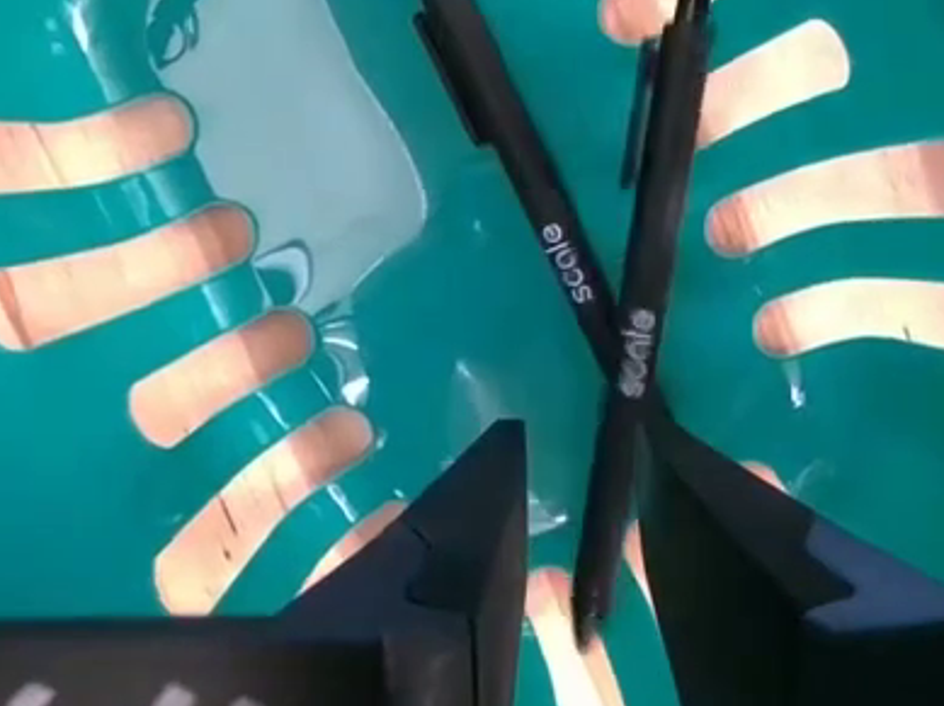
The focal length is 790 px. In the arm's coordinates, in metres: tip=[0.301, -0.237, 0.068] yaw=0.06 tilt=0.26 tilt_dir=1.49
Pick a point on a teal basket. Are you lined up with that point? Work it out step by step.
Teal basket: pixel (88, 401)
Where the gripper would land: (547, 361)
Gap right in the picture ≈ -0.082 m
Gap up in the picture ≈ 0.001 m
Picture right, in the arm's axes = (cos(yaw), sin(yaw)) = (cos(0.06), sin(0.06)) = (0.998, 0.060)
Picture up, in the arm's axes = (-sin(yaw), cos(yaw)) = (-0.060, 0.998)
Move = gap right * picture right + gap up * picture up = -0.082 * (0.998, 0.060) + 0.001 * (-0.060, 0.998) = (-0.082, -0.004) m
Goal = tip + move = (0.301, -0.237) + (-0.082, -0.004) = (0.219, -0.241) m
Distance to move = sqrt((-0.082)^2 + (-0.004)^2) = 0.082 m
Lined up (within 0.02 m)? 0.082 >= 0.02, so no
